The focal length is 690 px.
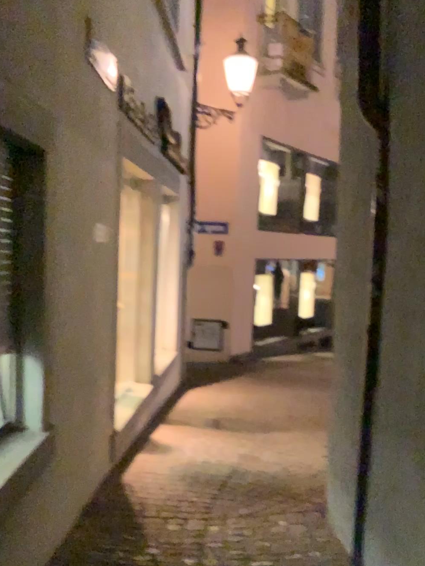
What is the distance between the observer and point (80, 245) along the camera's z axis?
3684 mm

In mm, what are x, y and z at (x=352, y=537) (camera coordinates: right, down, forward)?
(646, 1169, 3105)

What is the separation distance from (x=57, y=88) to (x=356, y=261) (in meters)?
1.56

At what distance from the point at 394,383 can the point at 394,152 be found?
922mm

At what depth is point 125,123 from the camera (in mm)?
4992

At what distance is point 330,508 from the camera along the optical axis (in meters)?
3.23

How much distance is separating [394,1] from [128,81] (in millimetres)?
2618

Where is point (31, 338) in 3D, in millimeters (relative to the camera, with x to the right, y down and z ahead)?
(-769, 237, 2916)

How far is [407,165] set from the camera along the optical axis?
2620 mm

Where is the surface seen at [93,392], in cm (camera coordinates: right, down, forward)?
(-73, 67, 417)

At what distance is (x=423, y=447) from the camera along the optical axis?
2446 mm

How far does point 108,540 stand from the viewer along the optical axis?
11.0 feet

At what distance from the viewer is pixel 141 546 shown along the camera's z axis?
330cm

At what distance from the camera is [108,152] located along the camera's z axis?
14.9ft

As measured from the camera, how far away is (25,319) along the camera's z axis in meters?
2.86

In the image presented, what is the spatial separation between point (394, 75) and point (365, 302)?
965mm
